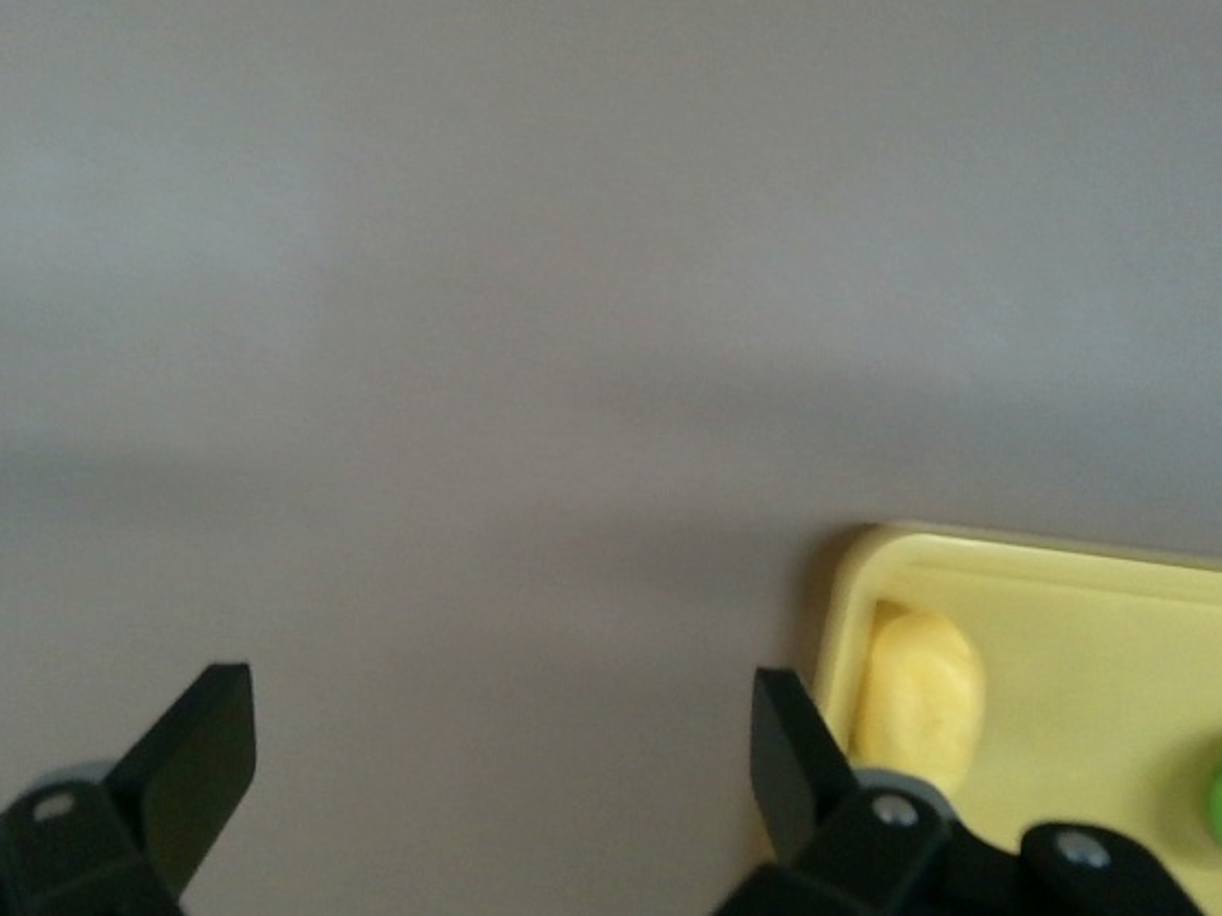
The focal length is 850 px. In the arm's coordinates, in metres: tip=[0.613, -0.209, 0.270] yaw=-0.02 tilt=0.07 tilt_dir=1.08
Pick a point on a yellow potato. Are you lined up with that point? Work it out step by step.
Yellow potato: at (917, 724)
Where the gripper would land: (521, 512)
Offset right in the picture ≈ 0.198 m
Offset up in the picture ≈ -0.113 m
Picture right, in the arm's axes = (cos(yaw), sin(yaw)) = (cos(-0.02), sin(-0.02)) = (1.000, -0.020)
Picture up, in the arm's axes = (-sin(yaw), cos(yaw)) = (0.020, 1.000)
Move = offset right * picture right + offset up * picture up = 0.198 * (1.000, -0.020) + (-0.113) * (0.020, 1.000) = (0.196, -0.117) m
New position = tip + move = (0.613, -0.209) + (0.196, -0.117) = (0.809, -0.326) m
Distance to move = sqrt(0.196^2 + (-0.117)^2) = 0.228 m
Lined up (within 0.02 m)? 0.228 >= 0.02, so no
